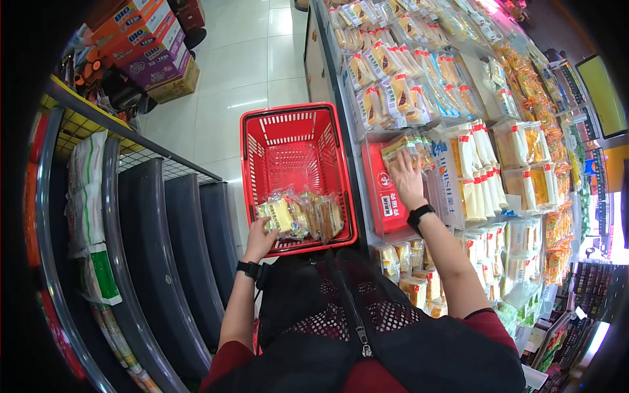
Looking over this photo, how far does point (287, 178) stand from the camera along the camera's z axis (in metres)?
0.863

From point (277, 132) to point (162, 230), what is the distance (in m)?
0.582

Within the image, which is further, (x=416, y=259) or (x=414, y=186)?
(x=416, y=259)

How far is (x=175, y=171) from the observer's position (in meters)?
0.723

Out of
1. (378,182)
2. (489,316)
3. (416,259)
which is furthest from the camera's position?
(378,182)

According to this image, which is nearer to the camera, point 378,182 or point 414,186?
point 414,186

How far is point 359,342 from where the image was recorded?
0.170 m

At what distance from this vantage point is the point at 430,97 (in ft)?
1.552

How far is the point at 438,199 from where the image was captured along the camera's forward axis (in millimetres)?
543

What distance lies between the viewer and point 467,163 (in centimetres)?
42.7

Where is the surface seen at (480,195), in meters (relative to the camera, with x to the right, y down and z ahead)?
(0.412, -0.024, 0.444)

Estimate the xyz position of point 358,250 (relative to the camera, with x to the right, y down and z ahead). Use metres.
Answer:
(0.087, 0.144, 0.619)

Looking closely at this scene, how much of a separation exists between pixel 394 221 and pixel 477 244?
267 mm

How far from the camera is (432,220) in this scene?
1.316 ft

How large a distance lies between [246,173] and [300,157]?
1.053 feet

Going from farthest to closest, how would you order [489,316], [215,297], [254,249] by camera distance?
[215,297] > [254,249] > [489,316]

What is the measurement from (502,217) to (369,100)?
558mm

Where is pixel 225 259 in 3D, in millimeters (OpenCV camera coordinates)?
(-646, 340, 1085)

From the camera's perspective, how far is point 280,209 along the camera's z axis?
0.612 metres

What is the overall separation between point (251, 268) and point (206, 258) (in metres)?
0.596

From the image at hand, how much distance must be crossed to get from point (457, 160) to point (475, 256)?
268 mm

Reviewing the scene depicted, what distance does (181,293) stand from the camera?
51.4 centimetres

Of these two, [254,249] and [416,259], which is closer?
[254,249]
